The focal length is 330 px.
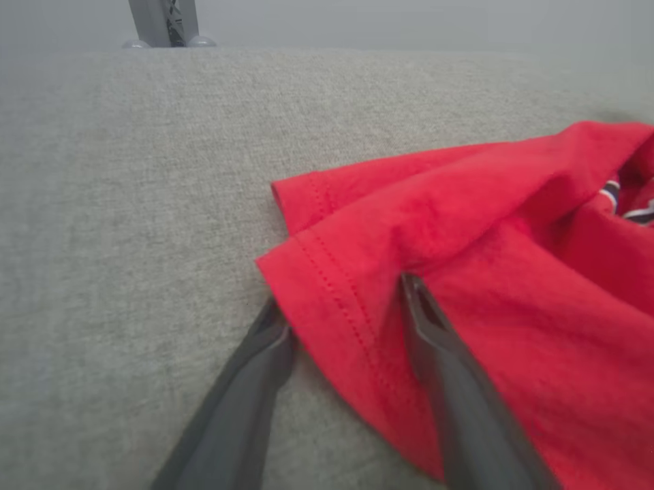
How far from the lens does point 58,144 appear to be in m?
0.121

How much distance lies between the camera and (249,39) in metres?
0.459

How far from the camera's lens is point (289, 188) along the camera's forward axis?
0.114 m

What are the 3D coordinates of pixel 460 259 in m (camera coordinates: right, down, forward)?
(0.041, 0.005, 0.101)

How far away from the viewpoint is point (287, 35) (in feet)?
1.536

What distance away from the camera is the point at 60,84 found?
0.145m

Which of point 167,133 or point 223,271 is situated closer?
point 223,271

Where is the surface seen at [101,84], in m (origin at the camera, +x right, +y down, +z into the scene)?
(-0.095, -0.068, 0.148)

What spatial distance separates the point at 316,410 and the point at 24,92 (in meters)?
0.165

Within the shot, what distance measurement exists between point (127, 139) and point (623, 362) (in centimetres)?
17.1

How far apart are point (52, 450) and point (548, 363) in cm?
11.6

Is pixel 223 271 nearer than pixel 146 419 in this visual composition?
No

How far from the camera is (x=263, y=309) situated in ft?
0.286

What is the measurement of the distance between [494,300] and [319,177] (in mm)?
69

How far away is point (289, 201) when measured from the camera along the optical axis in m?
0.112

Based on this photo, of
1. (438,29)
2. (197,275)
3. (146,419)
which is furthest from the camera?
(438,29)

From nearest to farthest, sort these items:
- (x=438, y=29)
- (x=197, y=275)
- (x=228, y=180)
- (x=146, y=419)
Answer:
(x=146, y=419)
(x=197, y=275)
(x=228, y=180)
(x=438, y=29)

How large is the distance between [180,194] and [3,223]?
48 mm

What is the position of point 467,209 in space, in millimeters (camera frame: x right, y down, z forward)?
(43, -11, 99)

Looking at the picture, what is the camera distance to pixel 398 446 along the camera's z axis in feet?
0.251

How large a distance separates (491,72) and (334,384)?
0.756ft

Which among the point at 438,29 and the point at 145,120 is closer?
the point at 145,120

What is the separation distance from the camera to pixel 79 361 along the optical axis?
0.079m
